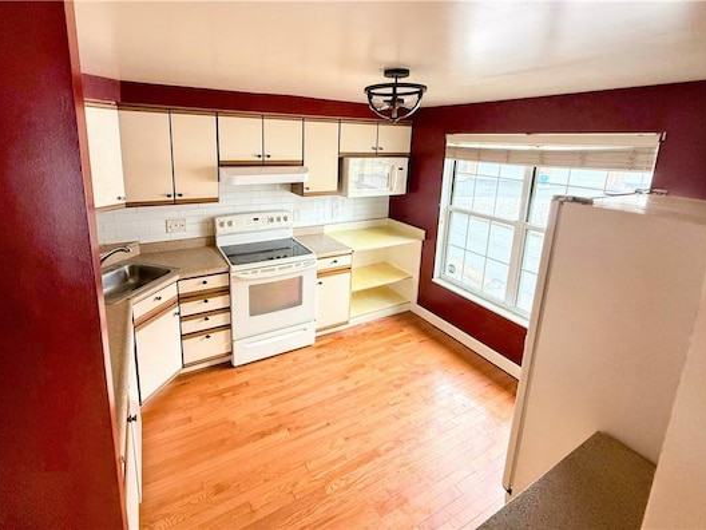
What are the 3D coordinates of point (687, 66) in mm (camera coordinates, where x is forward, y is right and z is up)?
(1764, 1473, 876)

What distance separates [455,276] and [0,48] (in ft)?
12.6

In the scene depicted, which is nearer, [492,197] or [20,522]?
[20,522]

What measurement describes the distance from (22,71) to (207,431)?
8.30 ft

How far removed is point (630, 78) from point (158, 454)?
3474mm

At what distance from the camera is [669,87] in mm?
2205

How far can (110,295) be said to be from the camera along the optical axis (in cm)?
261

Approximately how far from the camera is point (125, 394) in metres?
1.44

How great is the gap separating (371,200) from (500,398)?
8.00ft

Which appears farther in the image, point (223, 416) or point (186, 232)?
point (186, 232)

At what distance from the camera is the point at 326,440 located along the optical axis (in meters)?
2.56

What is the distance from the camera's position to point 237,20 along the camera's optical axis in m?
1.25

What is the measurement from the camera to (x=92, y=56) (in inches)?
73.0

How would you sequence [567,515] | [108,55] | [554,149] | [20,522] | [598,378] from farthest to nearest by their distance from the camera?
[554,149], [108,55], [598,378], [567,515], [20,522]

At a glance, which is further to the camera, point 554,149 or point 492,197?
point 492,197

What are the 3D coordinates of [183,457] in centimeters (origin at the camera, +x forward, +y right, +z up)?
(235, -106, -120)

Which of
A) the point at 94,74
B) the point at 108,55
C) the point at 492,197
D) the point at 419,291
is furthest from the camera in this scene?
the point at 419,291

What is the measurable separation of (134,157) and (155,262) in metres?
0.81

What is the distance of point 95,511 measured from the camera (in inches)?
31.8

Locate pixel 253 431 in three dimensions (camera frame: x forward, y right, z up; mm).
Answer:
(2597, -688, -1142)

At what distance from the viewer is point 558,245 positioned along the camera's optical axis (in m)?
1.44

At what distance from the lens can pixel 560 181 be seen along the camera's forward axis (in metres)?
2.97

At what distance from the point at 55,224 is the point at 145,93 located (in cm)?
261
